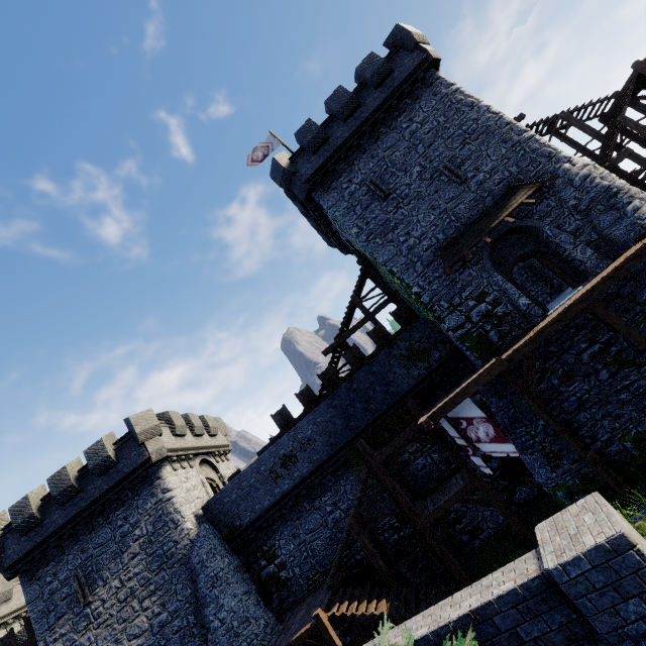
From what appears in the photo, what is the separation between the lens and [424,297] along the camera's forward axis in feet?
54.6

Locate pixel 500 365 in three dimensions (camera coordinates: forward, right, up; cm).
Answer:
(1236, 678, -164)

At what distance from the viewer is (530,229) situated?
15797mm

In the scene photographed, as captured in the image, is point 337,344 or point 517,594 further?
point 337,344

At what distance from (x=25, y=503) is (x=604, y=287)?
3058 centimetres

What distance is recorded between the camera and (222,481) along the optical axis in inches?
968

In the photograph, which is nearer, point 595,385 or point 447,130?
point 595,385

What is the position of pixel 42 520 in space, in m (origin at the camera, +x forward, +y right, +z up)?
(18.55, -16.08, -11.33)

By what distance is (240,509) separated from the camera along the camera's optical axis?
19.0 m

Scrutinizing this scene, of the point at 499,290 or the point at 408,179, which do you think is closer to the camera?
the point at 499,290

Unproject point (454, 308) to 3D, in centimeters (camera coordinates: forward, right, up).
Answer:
(1608, 656, 73)

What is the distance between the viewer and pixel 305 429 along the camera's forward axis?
62.4ft

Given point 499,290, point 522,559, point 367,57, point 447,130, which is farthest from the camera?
point 367,57

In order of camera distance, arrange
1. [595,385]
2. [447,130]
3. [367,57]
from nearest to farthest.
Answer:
1. [595,385]
2. [447,130]
3. [367,57]

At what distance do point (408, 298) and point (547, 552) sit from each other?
14843mm

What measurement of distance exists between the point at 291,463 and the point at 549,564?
54.0 ft

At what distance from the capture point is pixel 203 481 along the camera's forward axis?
71.4 feet

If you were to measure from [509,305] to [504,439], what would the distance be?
20.8 ft

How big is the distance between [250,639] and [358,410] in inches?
471

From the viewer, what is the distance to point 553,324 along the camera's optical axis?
1212 centimetres

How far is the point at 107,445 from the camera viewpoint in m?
19.2

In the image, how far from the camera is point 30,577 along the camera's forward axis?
59.3 feet

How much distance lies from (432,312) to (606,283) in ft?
22.1
